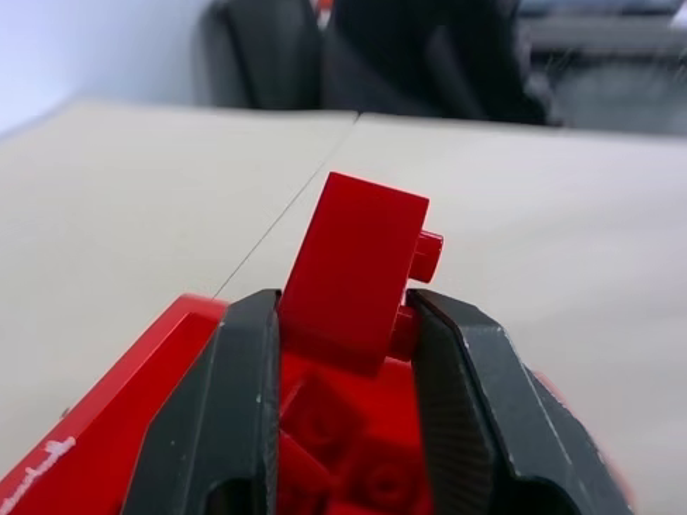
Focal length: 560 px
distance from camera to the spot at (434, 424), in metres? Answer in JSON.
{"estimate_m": 0.082}
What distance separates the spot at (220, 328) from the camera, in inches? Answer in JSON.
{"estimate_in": 3.0}
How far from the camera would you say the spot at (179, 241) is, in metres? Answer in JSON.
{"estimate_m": 0.417}
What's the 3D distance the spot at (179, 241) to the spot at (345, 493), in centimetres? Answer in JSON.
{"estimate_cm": 27.7}
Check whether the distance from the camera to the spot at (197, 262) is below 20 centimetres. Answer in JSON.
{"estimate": false}
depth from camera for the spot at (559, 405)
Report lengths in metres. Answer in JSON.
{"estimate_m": 0.066}
